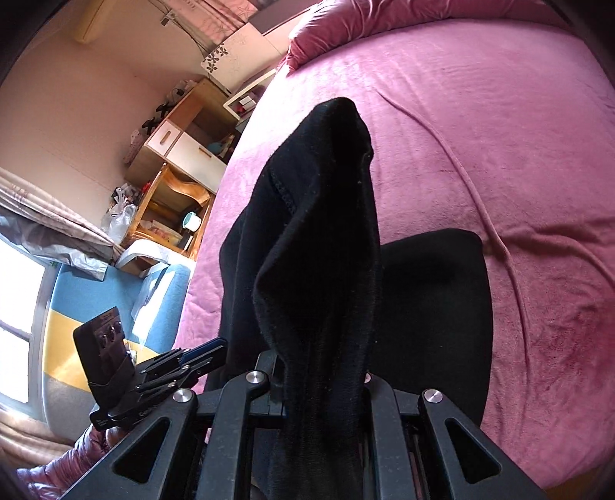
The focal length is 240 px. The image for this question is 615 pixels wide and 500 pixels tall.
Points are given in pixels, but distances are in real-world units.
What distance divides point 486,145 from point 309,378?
32.0cm

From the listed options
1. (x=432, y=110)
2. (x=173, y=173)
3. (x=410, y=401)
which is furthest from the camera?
(x=173, y=173)

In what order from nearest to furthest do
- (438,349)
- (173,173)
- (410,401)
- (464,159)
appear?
(410,401) → (438,349) → (464,159) → (173,173)

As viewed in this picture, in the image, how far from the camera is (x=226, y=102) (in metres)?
1.42

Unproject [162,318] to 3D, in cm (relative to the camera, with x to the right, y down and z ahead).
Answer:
(-56.6, 19.9, 80.2)

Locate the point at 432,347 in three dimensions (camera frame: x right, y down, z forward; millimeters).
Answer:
(96, 60, 154)

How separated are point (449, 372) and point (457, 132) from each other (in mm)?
292

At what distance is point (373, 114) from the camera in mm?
338

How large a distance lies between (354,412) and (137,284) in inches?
58.50

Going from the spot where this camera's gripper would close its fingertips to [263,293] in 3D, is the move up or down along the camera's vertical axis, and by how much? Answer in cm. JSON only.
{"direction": "up", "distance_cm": 2.8}

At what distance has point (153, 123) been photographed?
1395mm

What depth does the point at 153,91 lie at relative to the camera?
4.824ft

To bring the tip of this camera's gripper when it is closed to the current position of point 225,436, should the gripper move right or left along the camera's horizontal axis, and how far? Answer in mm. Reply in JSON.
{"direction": "left", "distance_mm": 23}

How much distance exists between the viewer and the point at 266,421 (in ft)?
0.23

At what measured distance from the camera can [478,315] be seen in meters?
0.15

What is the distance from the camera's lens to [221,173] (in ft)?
5.23

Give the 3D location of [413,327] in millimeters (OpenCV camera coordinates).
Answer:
(84, 46, 166)

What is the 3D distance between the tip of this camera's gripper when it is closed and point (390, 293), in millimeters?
87

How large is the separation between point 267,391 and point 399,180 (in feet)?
0.89

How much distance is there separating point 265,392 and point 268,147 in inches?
21.90

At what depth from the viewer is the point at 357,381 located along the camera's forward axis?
0.247 ft

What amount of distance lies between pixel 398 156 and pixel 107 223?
63.56 inches

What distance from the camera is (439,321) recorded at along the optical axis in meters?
0.16

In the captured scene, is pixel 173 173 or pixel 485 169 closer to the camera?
pixel 485 169

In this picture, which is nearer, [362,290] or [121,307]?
[362,290]

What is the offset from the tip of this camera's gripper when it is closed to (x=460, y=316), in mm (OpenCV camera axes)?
(118, 1, 21)
